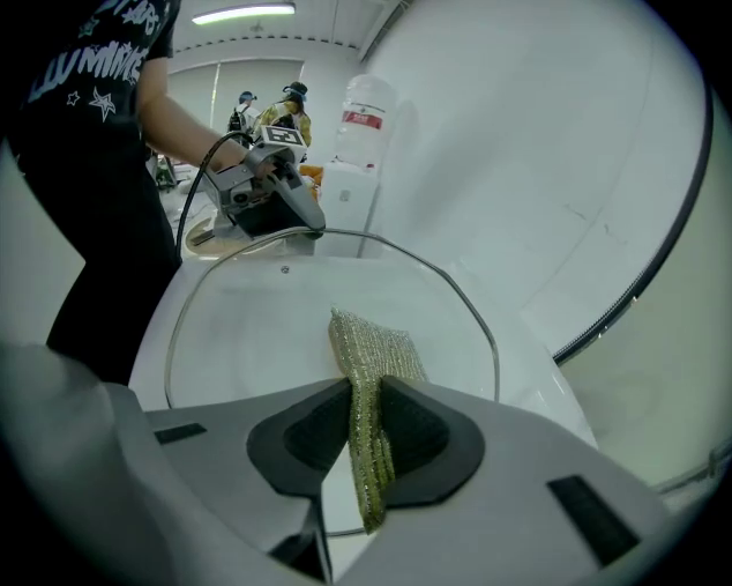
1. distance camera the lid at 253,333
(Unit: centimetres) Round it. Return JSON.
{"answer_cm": 16}
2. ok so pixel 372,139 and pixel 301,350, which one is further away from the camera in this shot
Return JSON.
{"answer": "pixel 372,139"}
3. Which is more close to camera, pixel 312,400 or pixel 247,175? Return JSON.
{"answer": "pixel 312,400"}
